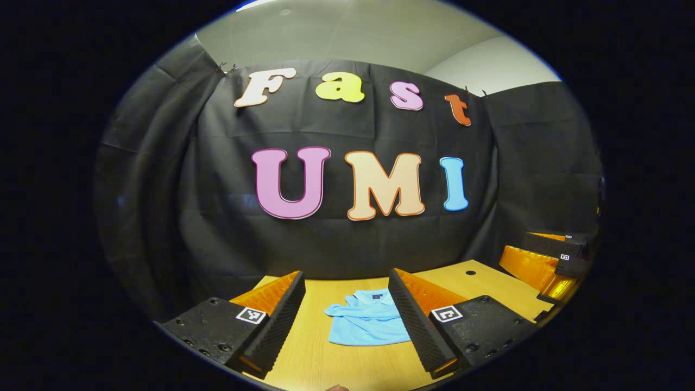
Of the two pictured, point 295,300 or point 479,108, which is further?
point 479,108

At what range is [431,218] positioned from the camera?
2.297ft

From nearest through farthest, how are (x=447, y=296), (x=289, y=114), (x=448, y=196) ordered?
(x=447, y=296) → (x=289, y=114) → (x=448, y=196)

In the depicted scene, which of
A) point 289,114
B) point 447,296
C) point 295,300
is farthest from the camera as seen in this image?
point 289,114

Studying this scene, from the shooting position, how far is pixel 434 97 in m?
0.684

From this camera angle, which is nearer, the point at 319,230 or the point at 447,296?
the point at 447,296

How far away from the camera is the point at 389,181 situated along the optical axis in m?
0.671

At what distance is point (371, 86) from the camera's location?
2.155ft

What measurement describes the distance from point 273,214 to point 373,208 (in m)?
0.394

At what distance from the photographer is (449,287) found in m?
0.516

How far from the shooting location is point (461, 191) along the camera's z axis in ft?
2.331

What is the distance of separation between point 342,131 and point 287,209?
1.349 ft

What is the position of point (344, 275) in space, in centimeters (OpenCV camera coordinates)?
(-1.2, 37.5, 68.9)

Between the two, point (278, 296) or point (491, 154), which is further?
point (491, 154)

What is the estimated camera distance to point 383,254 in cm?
69.2

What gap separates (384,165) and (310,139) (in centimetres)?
31.7

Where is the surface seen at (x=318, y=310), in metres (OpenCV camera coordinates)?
(-0.094, 0.414, 0.453)

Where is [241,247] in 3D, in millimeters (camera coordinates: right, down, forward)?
(-464, 241, 632)

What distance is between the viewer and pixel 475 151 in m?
0.708

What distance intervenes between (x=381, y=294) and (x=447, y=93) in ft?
3.861

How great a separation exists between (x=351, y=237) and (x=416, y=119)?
0.668m

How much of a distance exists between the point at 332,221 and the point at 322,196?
118 mm

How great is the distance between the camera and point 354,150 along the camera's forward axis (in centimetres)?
65.7
